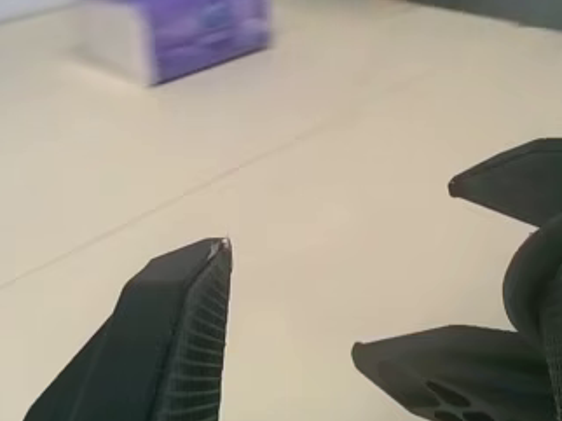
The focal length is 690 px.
Where along the depth axis is the spot at (519, 294), counting from the camera? [meters] A rough figure will do. 0.10
For this image, determine the depth of the spot at (184, 383). [meters] A rough figure will do. 0.07
Which is closest to the camera between the spot at (561, 278) and the spot at (238, 81)? spot at (561, 278)
Depth estimate for the spot at (496, 182), please. [meters] A rough figure will do. 0.16
Please report the distance between the lens and the spot at (540, 208). [meters] A rough figure will do. 0.16
From where this photo was taken, how far away is the spot at (112, 69)? [meters] A rough figure will do. 0.51
